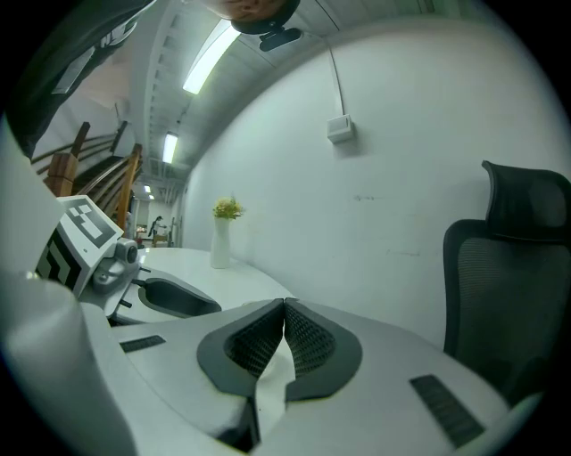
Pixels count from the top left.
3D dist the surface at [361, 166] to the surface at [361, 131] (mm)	130
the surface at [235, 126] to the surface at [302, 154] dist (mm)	970
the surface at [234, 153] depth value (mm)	950
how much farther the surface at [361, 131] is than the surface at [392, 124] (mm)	67
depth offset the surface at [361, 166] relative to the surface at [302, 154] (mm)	-154
